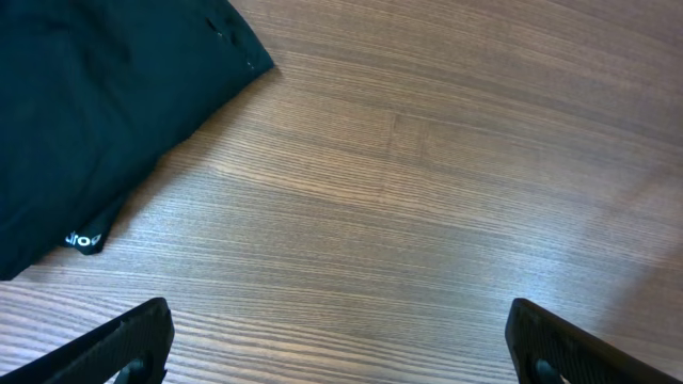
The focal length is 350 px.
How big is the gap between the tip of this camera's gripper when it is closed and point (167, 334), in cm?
4.7

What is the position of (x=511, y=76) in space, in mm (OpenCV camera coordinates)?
(188, -130, 382)

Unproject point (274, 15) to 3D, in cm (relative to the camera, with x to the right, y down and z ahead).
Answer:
(-6.7, -17.6, 34.2)

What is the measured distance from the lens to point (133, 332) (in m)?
0.078

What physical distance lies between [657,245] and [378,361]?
0.348 m

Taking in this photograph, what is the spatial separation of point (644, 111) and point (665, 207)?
4.57 inches

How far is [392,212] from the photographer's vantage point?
339 mm

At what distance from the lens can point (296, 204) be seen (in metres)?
0.324

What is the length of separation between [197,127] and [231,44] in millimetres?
75

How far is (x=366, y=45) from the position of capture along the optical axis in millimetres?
356

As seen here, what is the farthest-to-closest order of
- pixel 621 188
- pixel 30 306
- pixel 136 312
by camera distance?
pixel 621 188, pixel 30 306, pixel 136 312

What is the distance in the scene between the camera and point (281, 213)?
320mm

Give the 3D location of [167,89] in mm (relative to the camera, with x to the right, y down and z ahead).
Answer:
(-136, -81, 267)

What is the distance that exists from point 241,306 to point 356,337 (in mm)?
108

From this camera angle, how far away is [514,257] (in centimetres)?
35.7

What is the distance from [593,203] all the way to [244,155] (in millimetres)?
379

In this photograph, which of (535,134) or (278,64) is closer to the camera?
(278,64)

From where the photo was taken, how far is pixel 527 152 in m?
0.375

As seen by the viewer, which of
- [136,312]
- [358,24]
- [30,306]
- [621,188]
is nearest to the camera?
[136,312]

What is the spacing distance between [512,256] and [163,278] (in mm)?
335

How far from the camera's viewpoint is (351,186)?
336 millimetres

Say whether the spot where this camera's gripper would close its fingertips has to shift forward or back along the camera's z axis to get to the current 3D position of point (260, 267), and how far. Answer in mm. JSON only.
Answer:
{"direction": "forward", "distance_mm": 216}

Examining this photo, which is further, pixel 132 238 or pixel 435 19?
pixel 435 19

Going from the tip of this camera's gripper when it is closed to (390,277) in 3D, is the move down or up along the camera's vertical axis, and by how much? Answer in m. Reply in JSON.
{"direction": "down", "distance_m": 0.047}

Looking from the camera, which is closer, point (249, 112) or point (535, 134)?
point (249, 112)

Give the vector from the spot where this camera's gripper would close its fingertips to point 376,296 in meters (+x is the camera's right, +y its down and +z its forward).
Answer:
(0.033, 0.064, 0.232)

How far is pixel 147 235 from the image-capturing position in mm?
297
